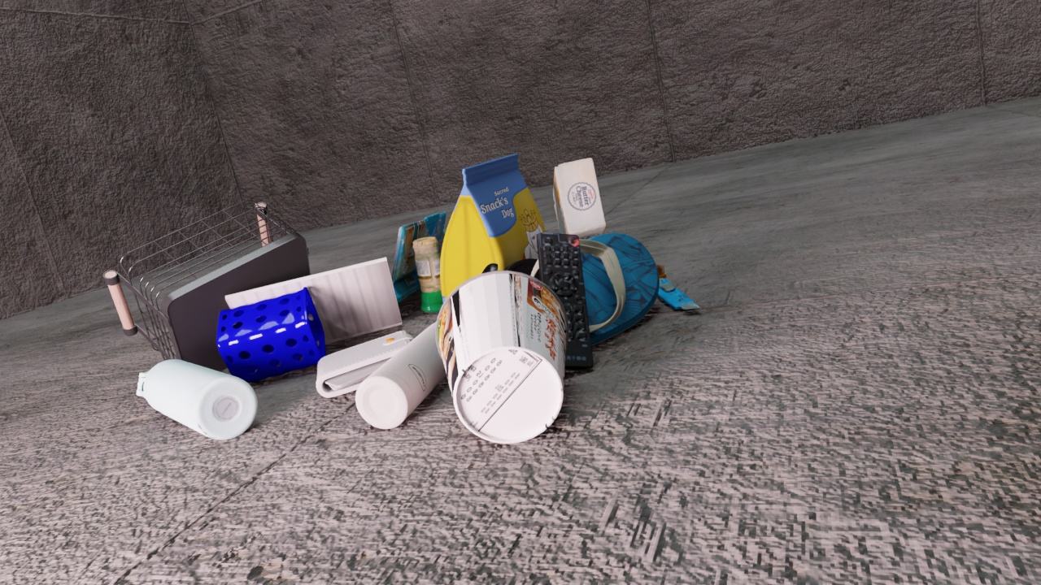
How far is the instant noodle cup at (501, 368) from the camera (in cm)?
63.5
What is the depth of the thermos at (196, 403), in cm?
82.6
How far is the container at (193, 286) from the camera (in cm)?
103.4
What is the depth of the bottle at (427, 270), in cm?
112.8
